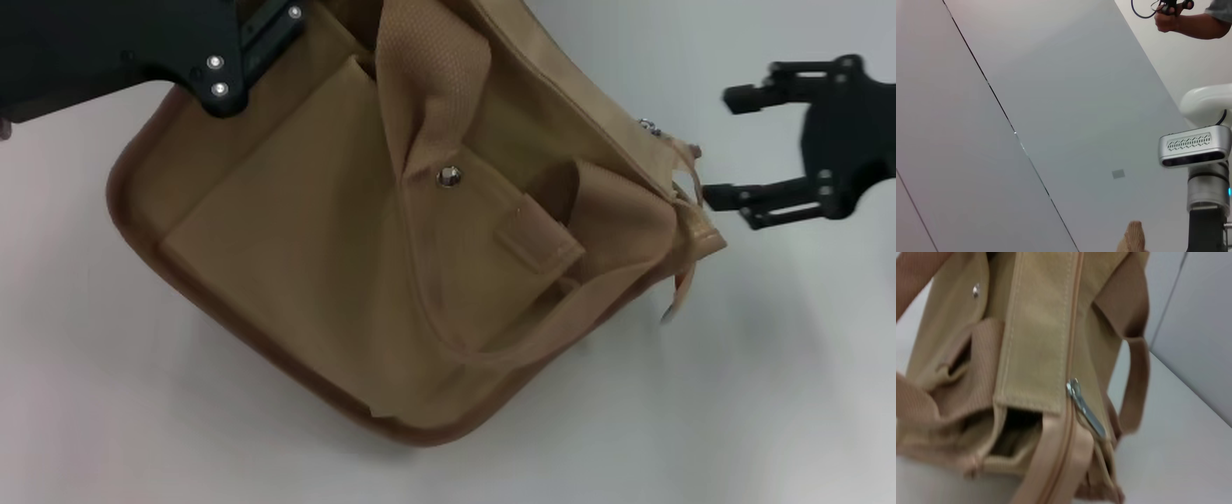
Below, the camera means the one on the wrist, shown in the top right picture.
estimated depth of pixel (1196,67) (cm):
206
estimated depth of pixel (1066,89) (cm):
88
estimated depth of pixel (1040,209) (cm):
86
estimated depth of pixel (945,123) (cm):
72
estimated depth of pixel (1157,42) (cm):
214
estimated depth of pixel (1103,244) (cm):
87
